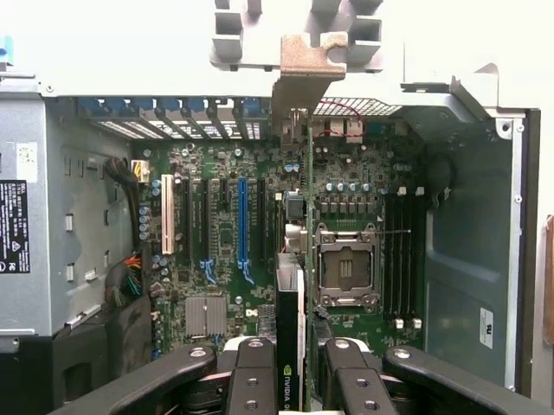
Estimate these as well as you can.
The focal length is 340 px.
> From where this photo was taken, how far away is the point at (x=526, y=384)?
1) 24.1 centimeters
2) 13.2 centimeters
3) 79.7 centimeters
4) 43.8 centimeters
1
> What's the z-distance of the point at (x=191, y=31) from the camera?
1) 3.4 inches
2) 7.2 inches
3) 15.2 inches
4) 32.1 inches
3
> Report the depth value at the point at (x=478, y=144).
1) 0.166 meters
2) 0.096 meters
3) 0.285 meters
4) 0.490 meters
3
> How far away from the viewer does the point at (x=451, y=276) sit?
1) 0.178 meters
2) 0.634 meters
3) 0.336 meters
3
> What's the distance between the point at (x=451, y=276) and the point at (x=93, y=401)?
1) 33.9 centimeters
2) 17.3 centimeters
1
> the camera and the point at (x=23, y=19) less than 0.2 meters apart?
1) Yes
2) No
2
